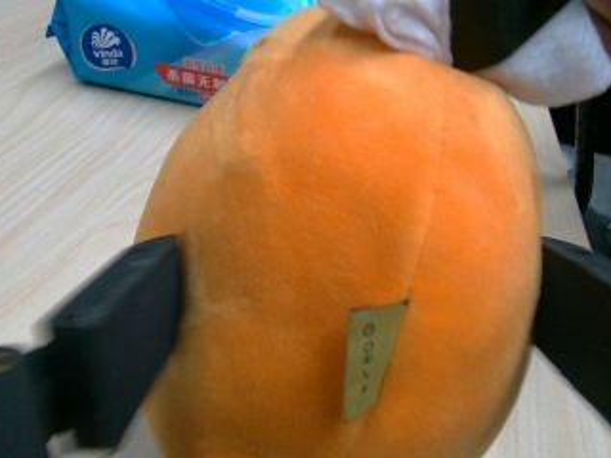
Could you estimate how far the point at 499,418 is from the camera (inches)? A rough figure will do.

The camera is 3 in from the point at 499,418.

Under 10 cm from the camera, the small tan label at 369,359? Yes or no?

Yes.

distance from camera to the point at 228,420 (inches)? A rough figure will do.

About 3 in.

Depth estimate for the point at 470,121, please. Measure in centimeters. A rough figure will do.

Somewhere near 9 cm.

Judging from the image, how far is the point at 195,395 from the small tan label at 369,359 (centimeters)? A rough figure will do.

They're about 3 cm apart.

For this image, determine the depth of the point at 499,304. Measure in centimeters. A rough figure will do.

The camera is 7 cm from the point at 499,304.

